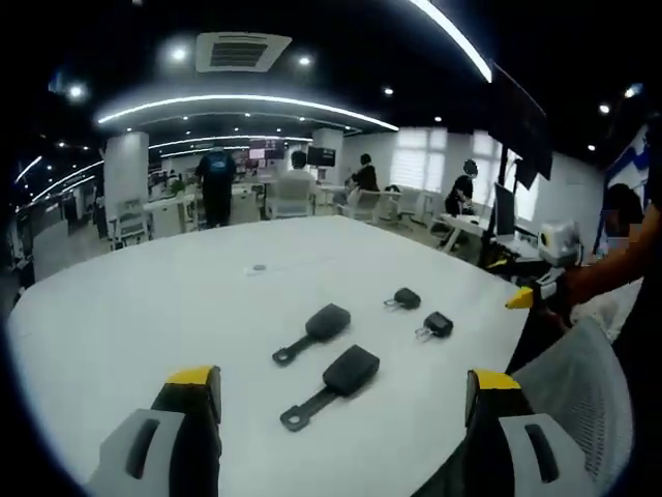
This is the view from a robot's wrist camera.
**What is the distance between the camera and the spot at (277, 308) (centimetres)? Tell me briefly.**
Roughly 42 cm.

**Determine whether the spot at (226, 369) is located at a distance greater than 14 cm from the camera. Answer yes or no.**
yes

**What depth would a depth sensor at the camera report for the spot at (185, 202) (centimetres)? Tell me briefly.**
Maybe 253 cm.

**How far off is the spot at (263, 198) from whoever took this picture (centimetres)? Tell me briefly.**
Approximately 343 cm.

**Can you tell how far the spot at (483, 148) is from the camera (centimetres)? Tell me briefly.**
Depth: 331 cm.

